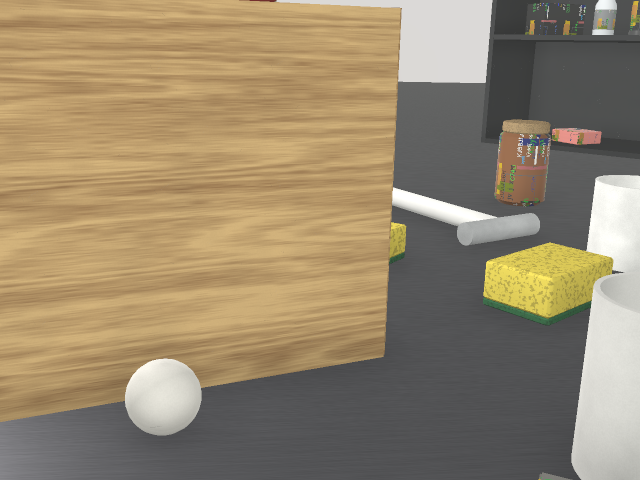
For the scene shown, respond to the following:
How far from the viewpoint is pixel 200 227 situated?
0.430 meters

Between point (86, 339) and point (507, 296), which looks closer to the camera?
point (86, 339)

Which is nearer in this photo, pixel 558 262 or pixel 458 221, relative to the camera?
pixel 558 262

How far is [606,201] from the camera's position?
724 millimetres

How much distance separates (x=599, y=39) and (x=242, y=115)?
1330 millimetres

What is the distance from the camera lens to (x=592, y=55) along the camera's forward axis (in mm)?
1780

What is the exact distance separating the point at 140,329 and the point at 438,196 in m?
0.722

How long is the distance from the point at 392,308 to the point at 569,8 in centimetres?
136.2

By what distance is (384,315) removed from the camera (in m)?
0.501

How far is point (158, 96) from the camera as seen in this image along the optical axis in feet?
1.313

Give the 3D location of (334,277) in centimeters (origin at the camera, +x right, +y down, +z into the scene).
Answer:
(1.0, 2.6, 47.6)

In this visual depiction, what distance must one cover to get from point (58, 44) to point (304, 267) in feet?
0.658

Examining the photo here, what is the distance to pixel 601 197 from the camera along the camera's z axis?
0.731m

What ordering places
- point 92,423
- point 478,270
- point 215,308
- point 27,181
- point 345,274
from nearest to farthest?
point 27,181 < point 92,423 < point 215,308 < point 345,274 < point 478,270

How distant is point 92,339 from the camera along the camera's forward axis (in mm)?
420

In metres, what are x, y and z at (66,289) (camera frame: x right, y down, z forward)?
(-0.147, 0.029, 0.407)

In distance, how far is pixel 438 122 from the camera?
2211 millimetres

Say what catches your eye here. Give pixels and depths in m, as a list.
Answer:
- hammer [458,215]: 0.876 m
- sponge [544,282]: 0.569 m
